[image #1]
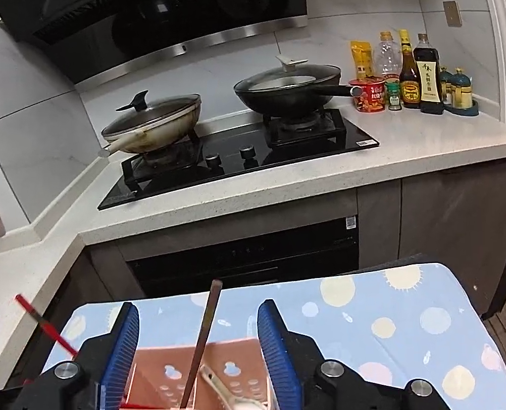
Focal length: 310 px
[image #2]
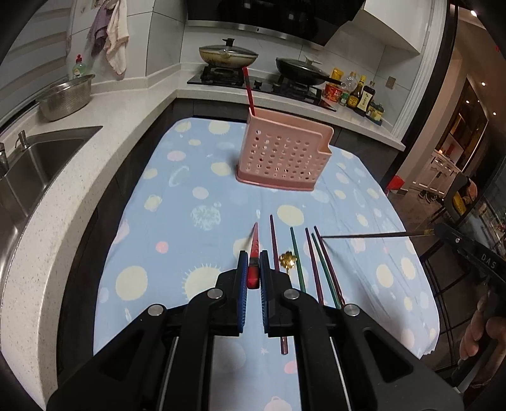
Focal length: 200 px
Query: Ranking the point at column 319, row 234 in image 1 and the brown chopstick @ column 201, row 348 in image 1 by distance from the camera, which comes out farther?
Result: The point at column 319, row 234 in image 1
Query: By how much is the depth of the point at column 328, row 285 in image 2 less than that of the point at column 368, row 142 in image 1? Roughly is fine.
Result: 46 cm
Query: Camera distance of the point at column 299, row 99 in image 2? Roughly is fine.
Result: 83 cm
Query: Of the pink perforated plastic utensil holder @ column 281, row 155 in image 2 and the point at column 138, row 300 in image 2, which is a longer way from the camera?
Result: The pink perforated plastic utensil holder @ column 281, row 155 in image 2
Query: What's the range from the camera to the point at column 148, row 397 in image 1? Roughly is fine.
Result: 26 cm
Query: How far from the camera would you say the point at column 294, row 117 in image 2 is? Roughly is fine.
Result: 36 cm
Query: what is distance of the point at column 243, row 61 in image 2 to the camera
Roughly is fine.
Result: 77 cm
